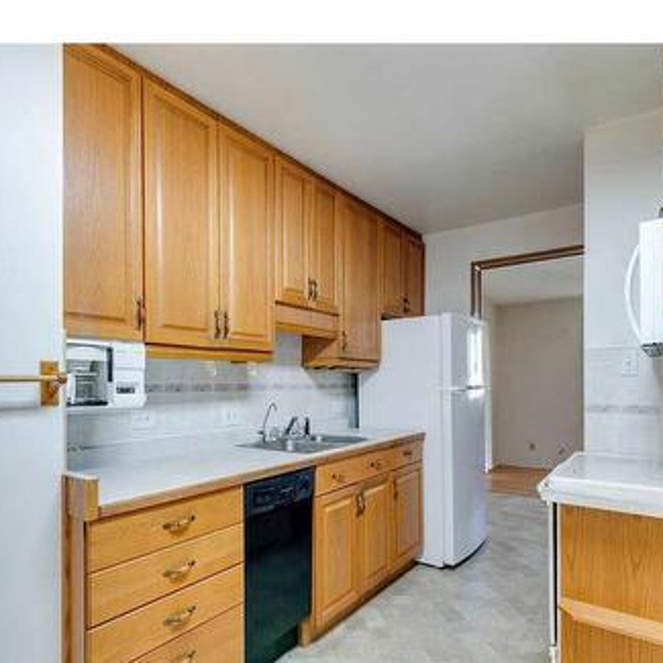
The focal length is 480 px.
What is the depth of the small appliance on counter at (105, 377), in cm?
163.5
